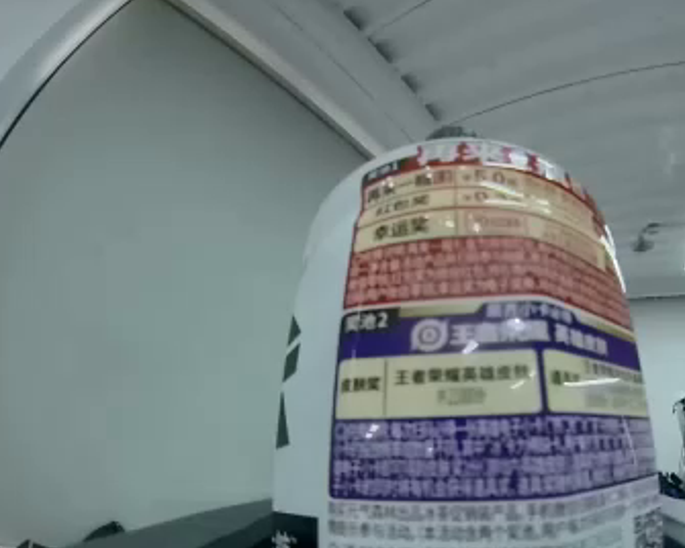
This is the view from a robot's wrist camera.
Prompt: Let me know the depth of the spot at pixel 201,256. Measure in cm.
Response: Somewhere near 134.3 cm.

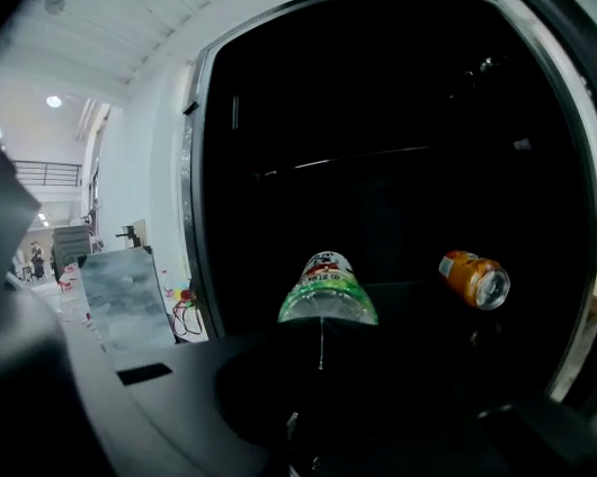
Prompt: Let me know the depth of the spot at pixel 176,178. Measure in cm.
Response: Somewhere near 126.0 cm.

